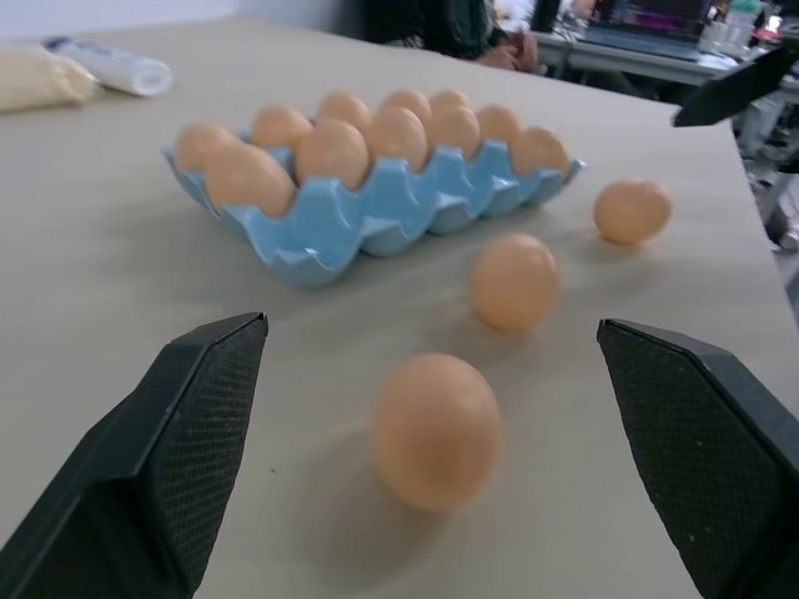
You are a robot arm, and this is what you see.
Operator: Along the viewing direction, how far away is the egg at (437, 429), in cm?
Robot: roughly 13.3 centimeters
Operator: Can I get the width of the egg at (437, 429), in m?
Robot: roughly 0.037 meters
